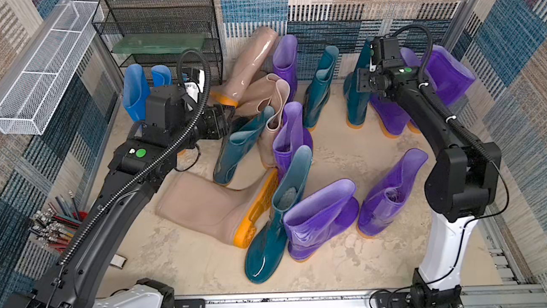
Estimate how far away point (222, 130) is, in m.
0.641
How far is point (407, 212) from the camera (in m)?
0.909
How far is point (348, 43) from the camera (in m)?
1.153
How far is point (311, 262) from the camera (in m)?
0.829
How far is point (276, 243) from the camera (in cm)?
80.3
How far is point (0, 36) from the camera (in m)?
0.704
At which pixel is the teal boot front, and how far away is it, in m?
(266, 251), 0.792 m
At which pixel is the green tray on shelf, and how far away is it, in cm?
(128, 43), 100.5 cm
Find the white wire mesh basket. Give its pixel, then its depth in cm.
(27, 107), 71.3 cm
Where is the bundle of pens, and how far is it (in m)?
(46, 224), 0.727 m
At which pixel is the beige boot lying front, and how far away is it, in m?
(223, 215), 0.861 m
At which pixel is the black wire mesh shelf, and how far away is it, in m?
(179, 32), 1.097 m
